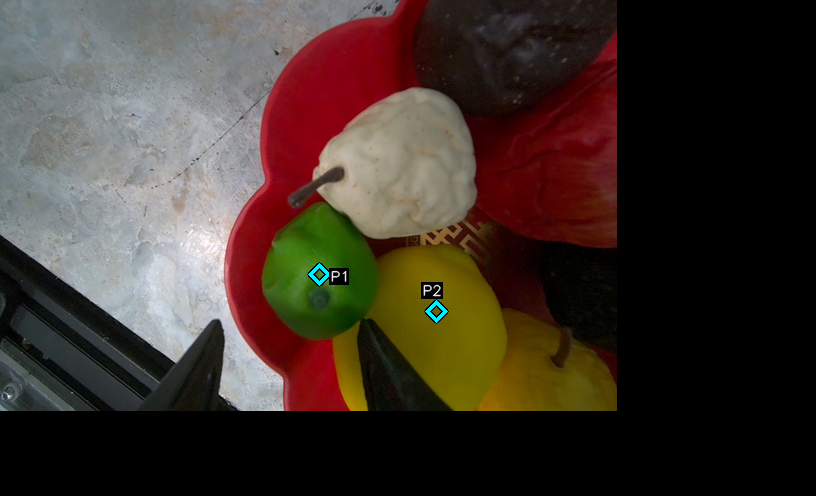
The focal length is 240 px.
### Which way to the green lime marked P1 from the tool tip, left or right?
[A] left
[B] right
[B] right

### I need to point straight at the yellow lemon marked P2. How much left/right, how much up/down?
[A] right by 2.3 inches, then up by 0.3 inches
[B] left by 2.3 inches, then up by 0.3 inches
[A] right by 2.3 inches, then up by 0.3 inches

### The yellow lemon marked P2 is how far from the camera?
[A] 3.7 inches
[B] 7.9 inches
[A] 3.7 inches

